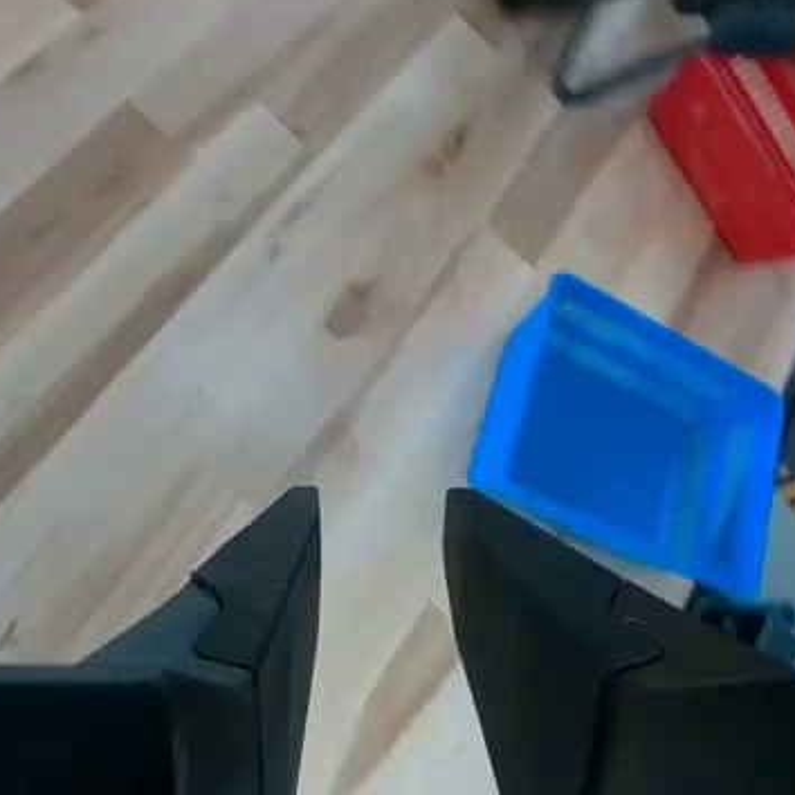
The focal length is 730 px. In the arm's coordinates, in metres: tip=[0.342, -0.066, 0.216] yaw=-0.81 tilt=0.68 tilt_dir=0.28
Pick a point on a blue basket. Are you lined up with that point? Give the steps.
Blue basket: at (627, 436)
Going straight down, the gripper lands at: (172, 559)
Offset right in the picture ≈ 0.252 m
Offset up in the picture ≈ 0.069 m
Picture right, in the arm's axes = (cos(yaw), sin(yaw)) = (cos(-0.81), sin(-0.81)) = (0.689, -0.724)
Picture up, in the arm's axes = (-sin(yaw), cos(yaw)) = (0.724, 0.689)
Move = offset right × picture right + offset up × picture up = 0.252 × (0.689, -0.724) + 0.069 × (0.724, 0.689) = (0.224, -0.135) m
New position = tip + move = (0.342, -0.066) + (0.224, -0.135) = (0.566, -0.201) m
Length of the move = √(0.224² + (-0.135)²) = 0.262 m
Lined up (within 0.02 m)? 0.262 ≥ 0.02, so no
